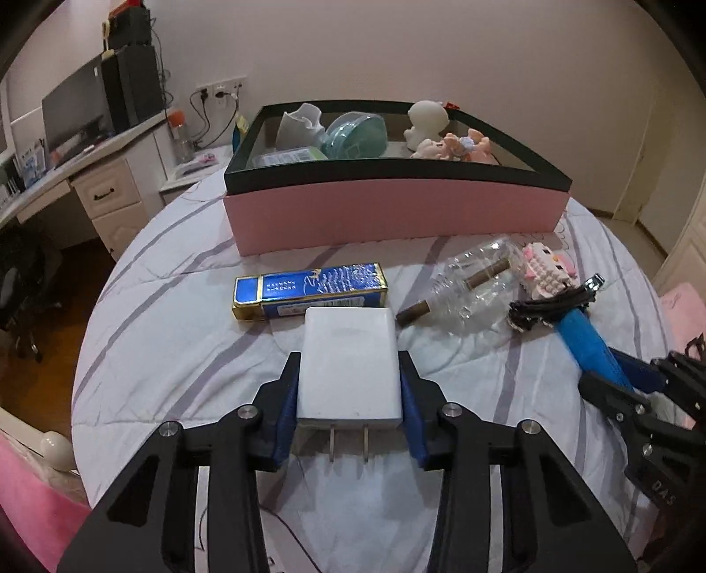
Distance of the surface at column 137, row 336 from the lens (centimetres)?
About 11.9 cm.

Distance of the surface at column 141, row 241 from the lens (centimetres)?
About 17.8 cm.

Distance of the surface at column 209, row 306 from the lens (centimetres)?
About 13.6 cm.

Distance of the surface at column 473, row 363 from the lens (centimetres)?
About 11.7 cm.

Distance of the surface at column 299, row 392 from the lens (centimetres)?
About 9.3 cm.

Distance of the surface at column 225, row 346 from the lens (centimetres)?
About 12.1 cm.

